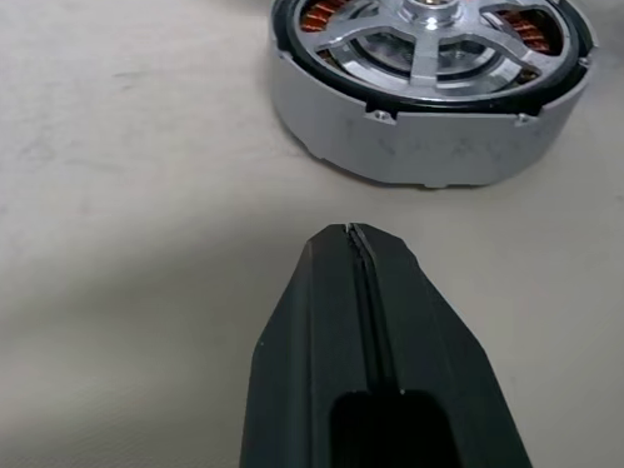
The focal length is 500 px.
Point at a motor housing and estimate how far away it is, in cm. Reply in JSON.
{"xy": [419, 135], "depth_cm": 11.9}
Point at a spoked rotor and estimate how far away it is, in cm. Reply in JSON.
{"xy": [432, 28], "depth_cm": 14.5}
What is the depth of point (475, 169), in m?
0.129
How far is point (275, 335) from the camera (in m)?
0.074
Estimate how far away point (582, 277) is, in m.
0.119
